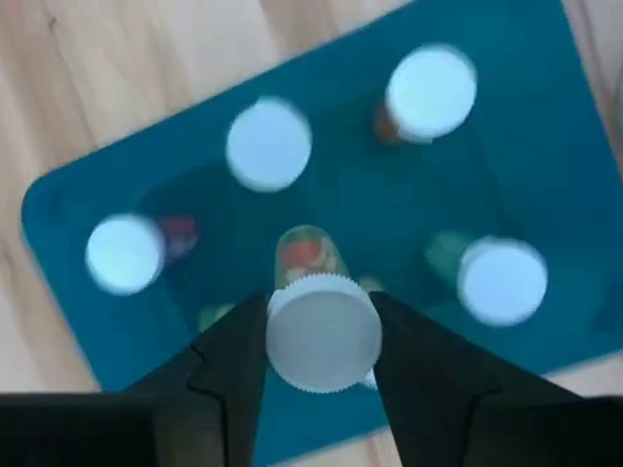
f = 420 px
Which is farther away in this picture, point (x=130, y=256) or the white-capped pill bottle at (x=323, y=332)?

point (x=130, y=256)

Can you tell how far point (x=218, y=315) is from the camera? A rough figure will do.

21 cm

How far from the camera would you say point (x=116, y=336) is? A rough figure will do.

16 cm

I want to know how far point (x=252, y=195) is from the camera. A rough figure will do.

20 cm

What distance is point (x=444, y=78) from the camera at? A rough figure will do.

13 cm

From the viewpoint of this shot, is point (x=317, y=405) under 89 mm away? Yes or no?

no

